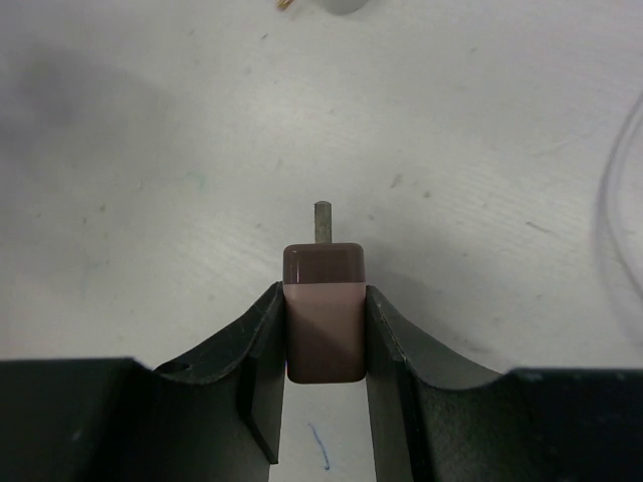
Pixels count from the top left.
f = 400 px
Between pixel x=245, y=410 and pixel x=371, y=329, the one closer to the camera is pixel x=245, y=410.
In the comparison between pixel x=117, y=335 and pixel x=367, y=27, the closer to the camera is pixel x=367, y=27.
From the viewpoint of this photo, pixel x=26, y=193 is 24.6 cm away.
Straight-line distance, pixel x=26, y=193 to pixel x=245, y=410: 25.6 cm.
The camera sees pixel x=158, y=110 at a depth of 21.8 cm.
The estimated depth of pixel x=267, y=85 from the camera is 19.9 cm.
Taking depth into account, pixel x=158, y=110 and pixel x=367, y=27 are 12.1 cm apart.
